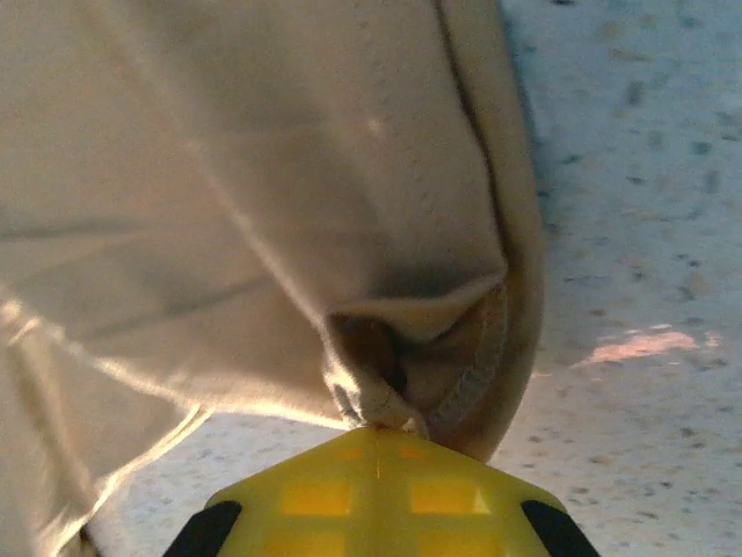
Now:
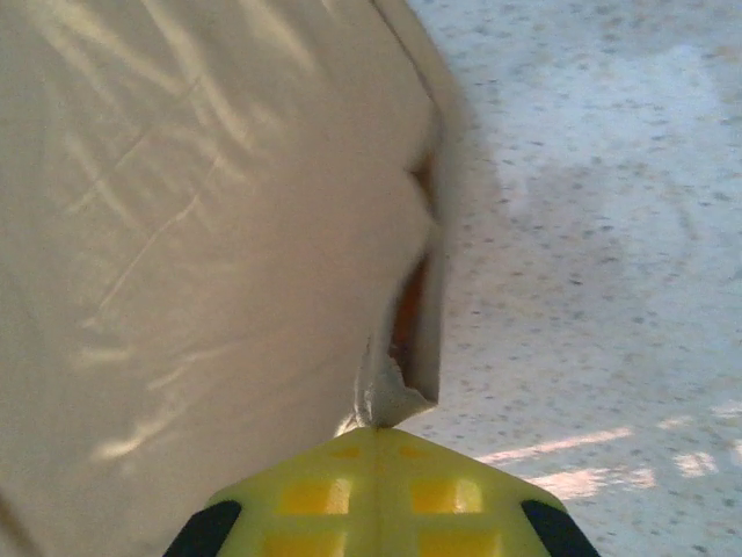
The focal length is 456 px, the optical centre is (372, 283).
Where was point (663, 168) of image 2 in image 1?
out of view
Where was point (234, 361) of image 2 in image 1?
[202, 358]
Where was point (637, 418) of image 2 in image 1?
out of view
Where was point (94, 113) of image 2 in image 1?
out of view
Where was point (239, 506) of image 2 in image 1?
on the gripper
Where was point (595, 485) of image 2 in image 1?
out of view
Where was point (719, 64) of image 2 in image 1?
out of view
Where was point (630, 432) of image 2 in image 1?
out of view
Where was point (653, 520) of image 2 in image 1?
out of view
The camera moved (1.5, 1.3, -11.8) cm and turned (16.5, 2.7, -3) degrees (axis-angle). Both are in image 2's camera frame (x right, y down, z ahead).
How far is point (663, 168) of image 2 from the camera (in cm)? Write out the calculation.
Same point in image 1: out of view, so can't triangulate
Estimated depth ≈ 15.4 cm
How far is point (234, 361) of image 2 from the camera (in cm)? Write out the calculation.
Same point in image 1: (202, 358)
Lens distortion: small
Without the rotation = (202, 358) rotated by (-16.5, -2.7, 3) degrees = (152, 496)
Shift in y = 496 − 361 = 135 px
Pixels from centre = 496 − 283 = 213 px
Depth = (focal length × move down − pixels from centre × move ahead) ÷ shift = (456 × 1.3 − 213 × (-11.8)) ÷ 135 = (592.8 − (-2513.4)) ÷ 135 = 3106.2 ÷ 135 = 23.0 cm
